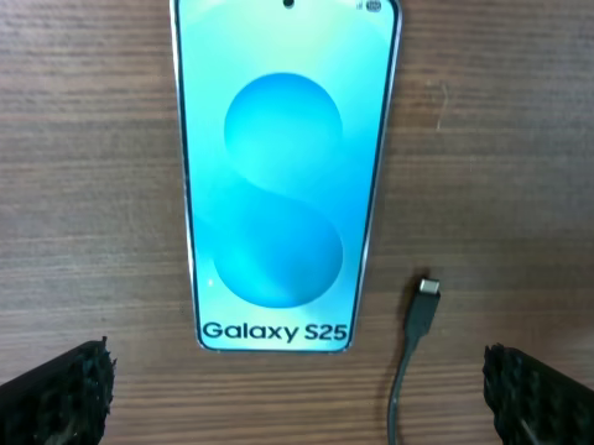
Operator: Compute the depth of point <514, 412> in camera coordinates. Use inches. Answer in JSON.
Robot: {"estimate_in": 3.4}
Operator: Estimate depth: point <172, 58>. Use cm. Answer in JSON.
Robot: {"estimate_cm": 13.3}
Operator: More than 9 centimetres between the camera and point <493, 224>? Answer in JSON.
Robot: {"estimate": true}
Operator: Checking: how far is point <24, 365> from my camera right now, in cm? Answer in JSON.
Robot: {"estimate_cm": 18.8}
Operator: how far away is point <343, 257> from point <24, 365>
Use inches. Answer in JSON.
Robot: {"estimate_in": 6.2}
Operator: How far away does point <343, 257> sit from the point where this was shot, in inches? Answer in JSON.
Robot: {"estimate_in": 6.3}
